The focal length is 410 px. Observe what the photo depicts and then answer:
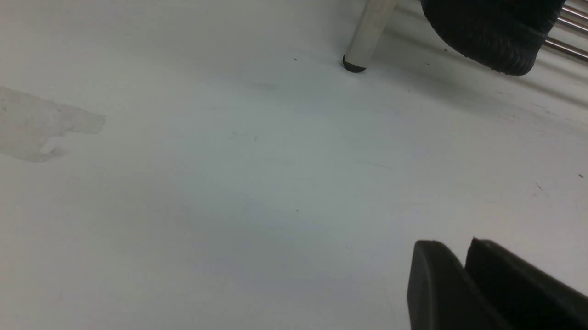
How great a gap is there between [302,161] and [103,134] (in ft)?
0.401

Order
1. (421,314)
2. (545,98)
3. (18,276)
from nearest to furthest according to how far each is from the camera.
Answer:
(421,314)
(18,276)
(545,98)

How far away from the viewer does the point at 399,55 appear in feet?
1.346

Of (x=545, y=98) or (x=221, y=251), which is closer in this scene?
(x=221, y=251)

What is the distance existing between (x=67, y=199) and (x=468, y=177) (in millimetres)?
265

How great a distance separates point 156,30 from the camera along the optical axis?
13.11 inches

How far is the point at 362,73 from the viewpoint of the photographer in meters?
0.367

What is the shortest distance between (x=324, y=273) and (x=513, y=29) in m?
0.208

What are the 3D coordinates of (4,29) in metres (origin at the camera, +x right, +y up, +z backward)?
(-0.201, 0.097, -0.285)

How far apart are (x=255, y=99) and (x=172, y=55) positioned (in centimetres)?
7.5

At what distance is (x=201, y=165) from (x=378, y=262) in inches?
4.68

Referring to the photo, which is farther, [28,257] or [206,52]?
[206,52]

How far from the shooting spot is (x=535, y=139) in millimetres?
383

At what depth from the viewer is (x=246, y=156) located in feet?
0.864

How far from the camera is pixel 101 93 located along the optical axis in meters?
0.272

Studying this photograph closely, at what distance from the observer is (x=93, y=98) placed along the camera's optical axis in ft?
0.874

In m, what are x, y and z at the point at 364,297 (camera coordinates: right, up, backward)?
(0.035, -0.067, -0.218)

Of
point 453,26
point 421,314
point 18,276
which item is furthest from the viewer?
point 453,26

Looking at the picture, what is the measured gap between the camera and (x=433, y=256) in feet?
0.340

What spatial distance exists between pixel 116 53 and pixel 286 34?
14.7 centimetres

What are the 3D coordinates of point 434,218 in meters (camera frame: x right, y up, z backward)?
(0.090, -0.031, -0.272)

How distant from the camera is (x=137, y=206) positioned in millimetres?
226

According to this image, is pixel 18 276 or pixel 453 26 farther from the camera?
pixel 453 26
